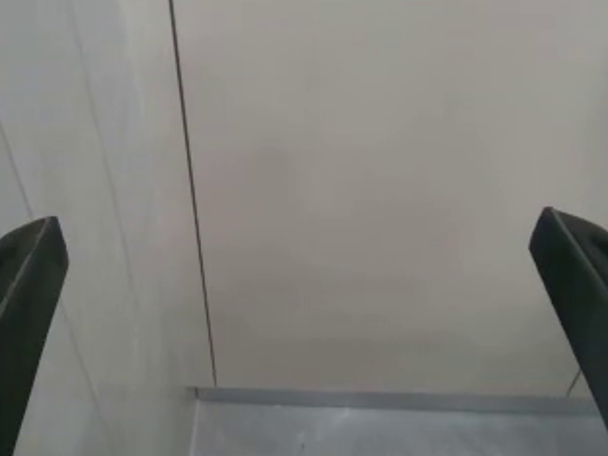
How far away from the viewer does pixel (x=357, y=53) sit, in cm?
around 44.1 centimeters
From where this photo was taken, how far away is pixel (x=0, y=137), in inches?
around 9.0 inches
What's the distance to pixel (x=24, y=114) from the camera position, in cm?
around 25.1 centimeters
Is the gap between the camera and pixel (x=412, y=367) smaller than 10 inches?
no
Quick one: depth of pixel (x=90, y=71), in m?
around 0.334 meters
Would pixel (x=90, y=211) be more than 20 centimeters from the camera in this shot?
yes
